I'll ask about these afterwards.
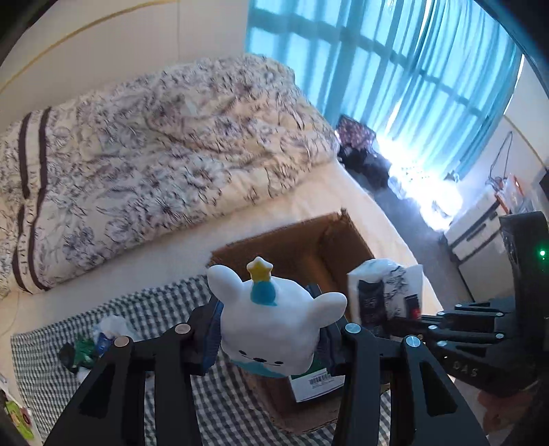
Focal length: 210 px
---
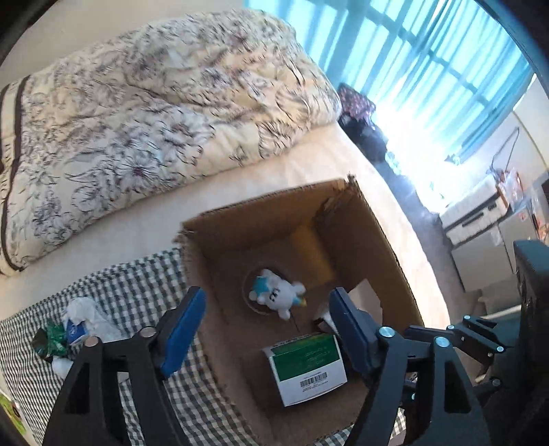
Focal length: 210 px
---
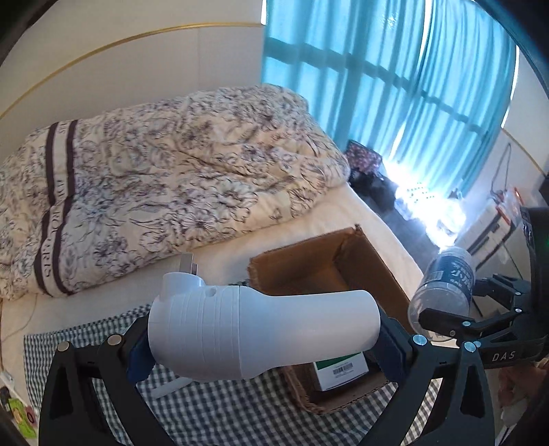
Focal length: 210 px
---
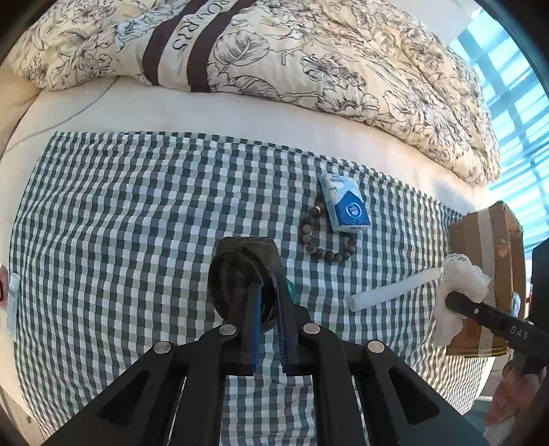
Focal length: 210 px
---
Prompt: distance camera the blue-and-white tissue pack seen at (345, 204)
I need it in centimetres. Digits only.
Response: 23.8

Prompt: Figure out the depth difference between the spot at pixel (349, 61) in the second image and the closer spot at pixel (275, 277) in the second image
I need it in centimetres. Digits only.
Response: 76.7

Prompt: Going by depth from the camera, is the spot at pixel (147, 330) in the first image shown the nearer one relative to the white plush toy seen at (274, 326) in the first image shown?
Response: No

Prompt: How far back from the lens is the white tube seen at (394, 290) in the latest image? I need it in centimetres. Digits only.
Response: 25.3

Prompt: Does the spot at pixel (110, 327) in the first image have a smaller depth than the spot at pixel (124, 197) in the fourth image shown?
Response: No

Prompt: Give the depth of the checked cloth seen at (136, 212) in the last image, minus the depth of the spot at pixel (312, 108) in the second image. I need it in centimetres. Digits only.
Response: -16.1

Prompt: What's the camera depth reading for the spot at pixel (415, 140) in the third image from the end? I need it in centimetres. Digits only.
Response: 143.1

